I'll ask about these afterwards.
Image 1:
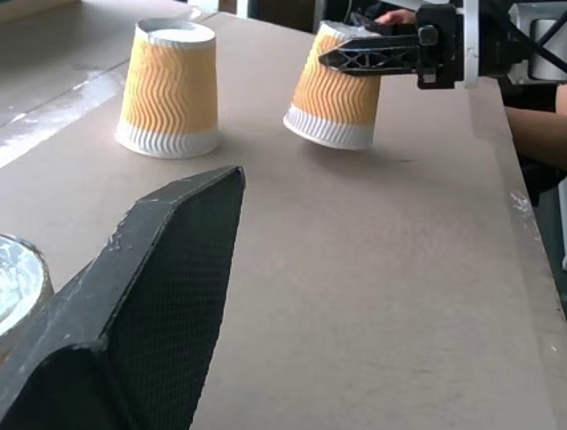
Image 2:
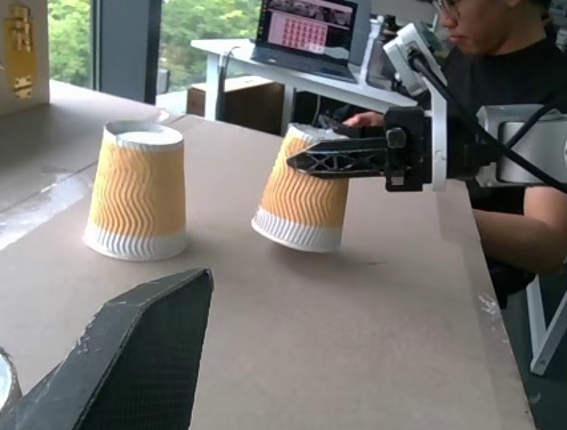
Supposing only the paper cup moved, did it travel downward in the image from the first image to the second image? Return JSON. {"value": "yes"}
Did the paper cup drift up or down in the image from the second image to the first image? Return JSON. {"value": "up"}
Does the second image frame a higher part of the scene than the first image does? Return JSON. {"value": "yes"}
